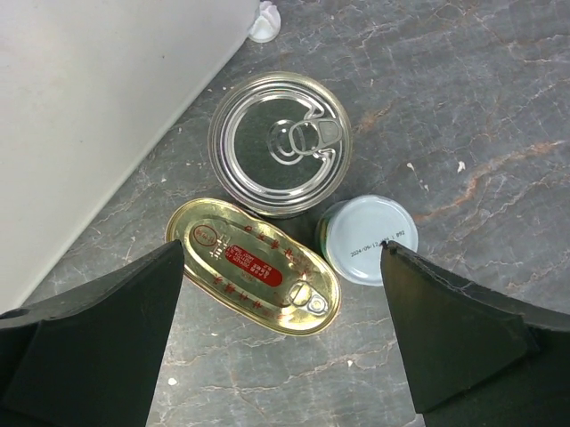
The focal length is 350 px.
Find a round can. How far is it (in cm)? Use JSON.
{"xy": [354, 226], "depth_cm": 24.4}
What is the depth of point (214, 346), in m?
0.306
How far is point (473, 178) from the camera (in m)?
0.318
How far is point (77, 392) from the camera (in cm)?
7.6
